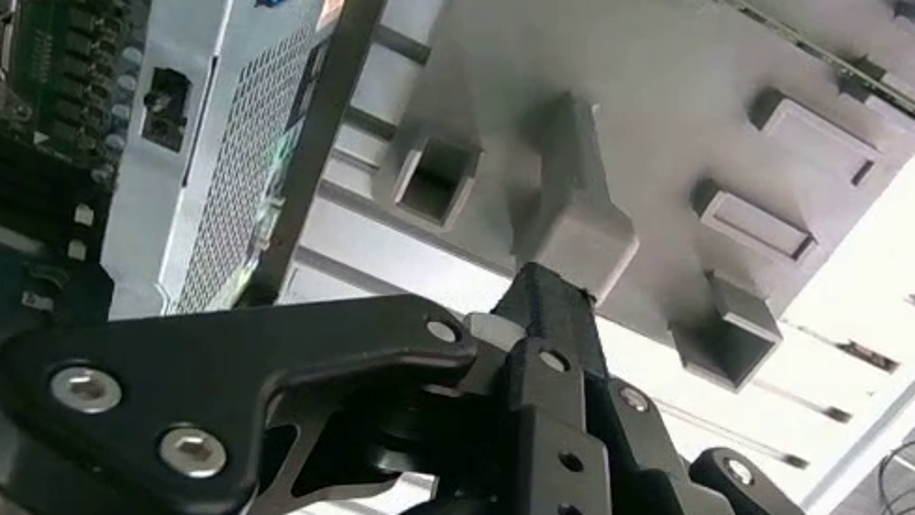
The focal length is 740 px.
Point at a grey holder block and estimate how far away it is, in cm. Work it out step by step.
Location: (725, 351)
Opposite edges: (699, 375), (753, 295)
Size in pixels = sqrt((753 - 699)^2 + (375 - 295)^2) = 97 px
Real size ≈ 4.9 cm
Distance = focal length * real size / size in pixels = 740 * 4.9 / 97 = 37.4 cm
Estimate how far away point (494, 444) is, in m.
0.110
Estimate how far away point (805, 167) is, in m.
0.343
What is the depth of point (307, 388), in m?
0.095
